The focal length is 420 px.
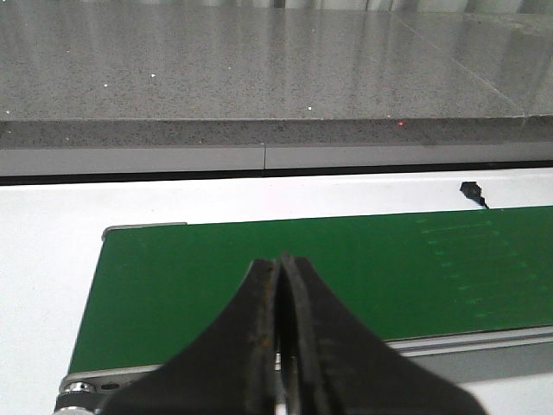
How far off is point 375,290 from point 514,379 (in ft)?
0.498

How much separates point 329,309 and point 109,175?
0.569 m

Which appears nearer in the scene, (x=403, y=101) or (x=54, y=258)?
(x=54, y=258)

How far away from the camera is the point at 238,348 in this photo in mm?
70

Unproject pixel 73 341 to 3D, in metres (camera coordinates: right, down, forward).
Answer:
(-0.186, 0.139, 0.389)

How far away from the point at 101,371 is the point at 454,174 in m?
0.554

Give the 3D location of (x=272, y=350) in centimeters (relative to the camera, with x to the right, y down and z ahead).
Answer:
(-0.1, 2.9, 7.6)

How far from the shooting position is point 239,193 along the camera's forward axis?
1.933ft

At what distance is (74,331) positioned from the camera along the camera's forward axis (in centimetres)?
39.8

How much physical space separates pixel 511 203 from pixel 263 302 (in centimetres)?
60.6

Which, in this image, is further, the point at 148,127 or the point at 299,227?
the point at 148,127

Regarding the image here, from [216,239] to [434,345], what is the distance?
0.210 m

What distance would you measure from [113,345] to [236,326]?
0.274 m

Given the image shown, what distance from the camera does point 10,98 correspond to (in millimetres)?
572

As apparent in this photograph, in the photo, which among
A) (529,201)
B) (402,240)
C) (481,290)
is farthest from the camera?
(529,201)

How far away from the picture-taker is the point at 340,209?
57.0cm

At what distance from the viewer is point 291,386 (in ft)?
0.344

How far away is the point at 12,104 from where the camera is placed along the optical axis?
1.839ft

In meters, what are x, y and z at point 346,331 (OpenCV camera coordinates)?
(0.013, 0.026, 0.077)

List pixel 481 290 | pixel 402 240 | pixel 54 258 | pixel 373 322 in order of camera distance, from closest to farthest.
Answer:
pixel 373 322 < pixel 481 290 < pixel 402 240 < pixel 54 258

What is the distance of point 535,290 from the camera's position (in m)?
0.377

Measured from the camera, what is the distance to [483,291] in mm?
372

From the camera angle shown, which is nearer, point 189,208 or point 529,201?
point 189,208
